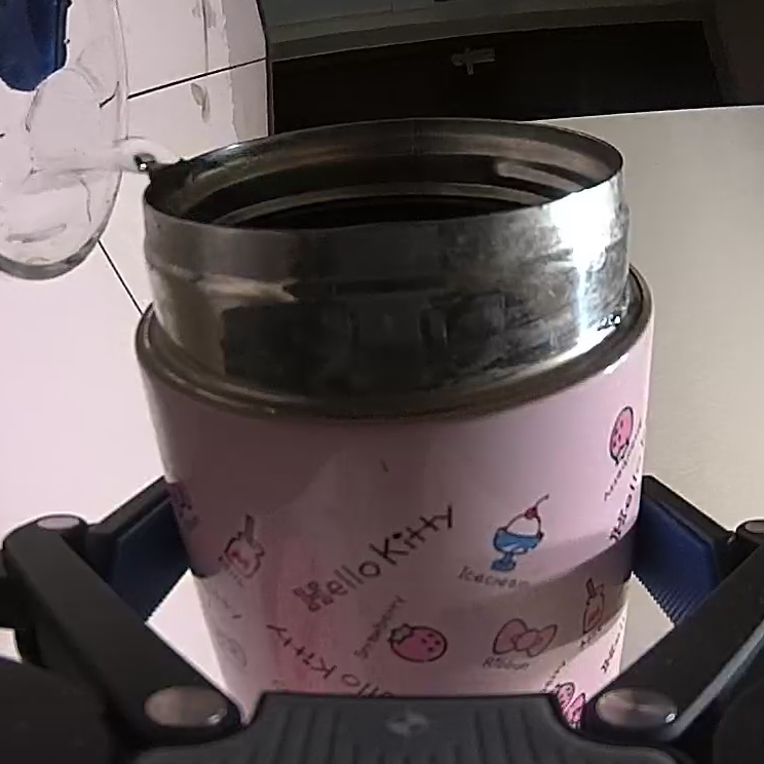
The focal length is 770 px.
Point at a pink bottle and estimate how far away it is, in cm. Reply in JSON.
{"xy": [398, 329], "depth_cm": 7.7}
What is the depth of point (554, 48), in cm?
298.4
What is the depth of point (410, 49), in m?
3.027
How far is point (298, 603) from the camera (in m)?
0.089
